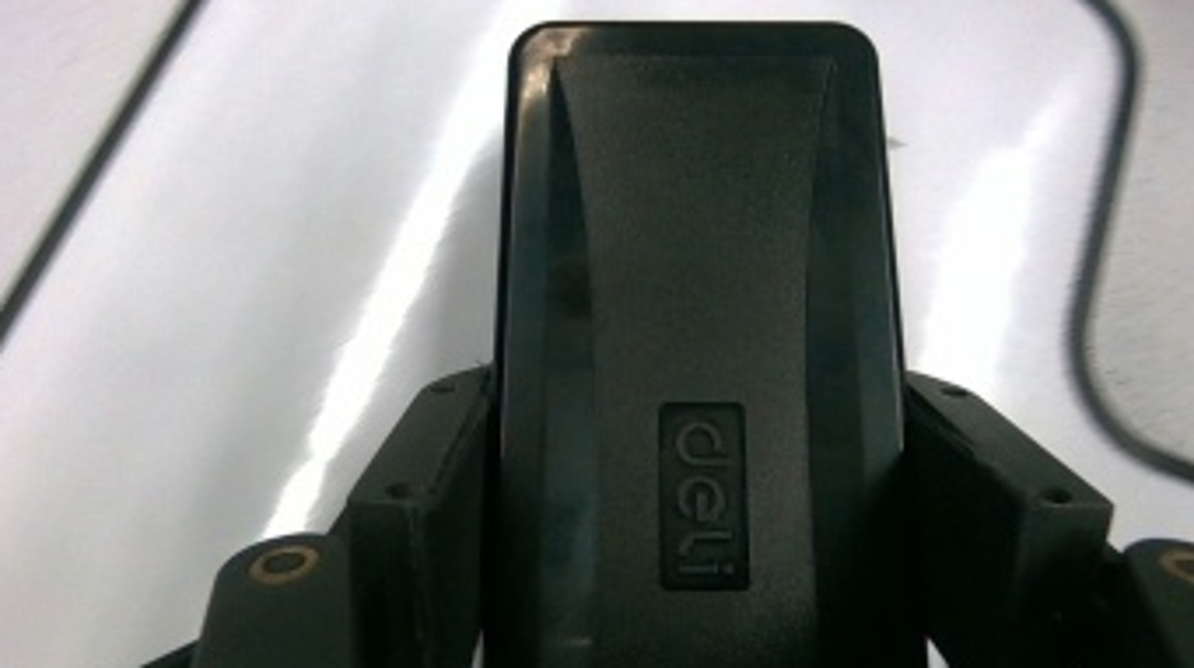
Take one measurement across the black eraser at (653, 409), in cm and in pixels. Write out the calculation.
Physical span ≈ 4.3 cm
Endpoints: (498, 409), (898, 409)
Span in pixels = 898 − 498 = 400 px
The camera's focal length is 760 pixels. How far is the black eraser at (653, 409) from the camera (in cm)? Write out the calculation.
Depth = focal length × physical span / span in pixels = 760 × 4.3 / 400 = 8.2 cm
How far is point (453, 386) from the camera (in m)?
0.090
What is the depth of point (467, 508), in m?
0.075
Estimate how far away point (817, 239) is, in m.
0.085
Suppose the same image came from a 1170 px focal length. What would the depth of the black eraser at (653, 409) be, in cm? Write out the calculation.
Depth = focal length × physical span / span in pixels = 1170 × 4.3 / 400 = 12.6 cm
